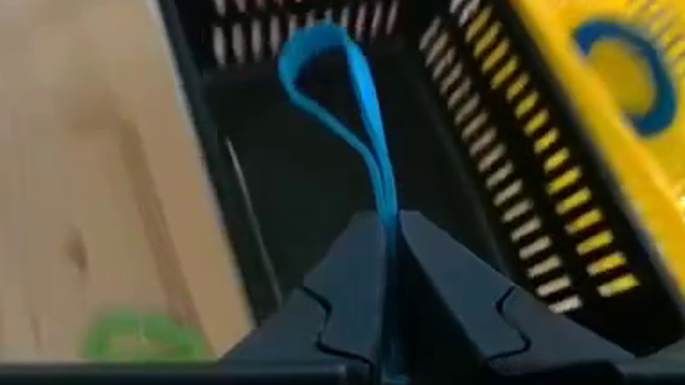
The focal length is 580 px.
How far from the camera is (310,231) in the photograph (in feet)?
0.657

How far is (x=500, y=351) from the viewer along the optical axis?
0.062 metres

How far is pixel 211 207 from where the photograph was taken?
336 mm

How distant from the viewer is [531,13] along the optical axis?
0.592 feet

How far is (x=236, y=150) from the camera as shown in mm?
202

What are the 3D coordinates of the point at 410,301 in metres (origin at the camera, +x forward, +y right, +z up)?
(0.091, 0.010, -0.016)

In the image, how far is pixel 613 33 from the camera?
250mm

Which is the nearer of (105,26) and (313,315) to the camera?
(313,315)

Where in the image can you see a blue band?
(346,112)

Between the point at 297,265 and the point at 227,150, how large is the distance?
0.150 ft

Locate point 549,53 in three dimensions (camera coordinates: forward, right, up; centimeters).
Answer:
(18.0, 6.5, 4.3)

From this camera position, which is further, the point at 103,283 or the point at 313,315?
the point at 103,283

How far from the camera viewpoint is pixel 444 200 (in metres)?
0.214

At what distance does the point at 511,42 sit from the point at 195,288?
0.214 m

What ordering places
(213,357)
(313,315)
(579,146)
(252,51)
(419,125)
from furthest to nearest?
1. (213,357)
2. (419,125)
3. (252,51)
4. (579,146)
5. (313,315)

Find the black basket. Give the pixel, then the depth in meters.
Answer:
(310,168), 0.208 meters

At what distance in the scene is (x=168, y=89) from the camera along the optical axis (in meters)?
0.354

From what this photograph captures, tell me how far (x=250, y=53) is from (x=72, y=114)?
18.2 cm

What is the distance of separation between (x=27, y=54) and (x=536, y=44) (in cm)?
30.0
